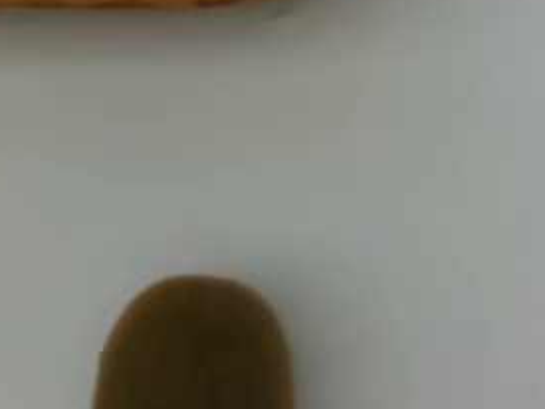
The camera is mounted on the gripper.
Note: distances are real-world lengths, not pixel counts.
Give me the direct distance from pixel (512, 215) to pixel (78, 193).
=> 5.3 in
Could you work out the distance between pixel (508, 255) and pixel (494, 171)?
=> 1.1 in
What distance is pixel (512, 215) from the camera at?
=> 14.6 in
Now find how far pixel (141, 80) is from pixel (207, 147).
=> 1.3 in
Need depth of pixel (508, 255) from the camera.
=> 14.4 in
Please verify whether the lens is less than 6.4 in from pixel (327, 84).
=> no
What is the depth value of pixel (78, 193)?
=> 15.0 in
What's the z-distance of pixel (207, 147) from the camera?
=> 15.1 in
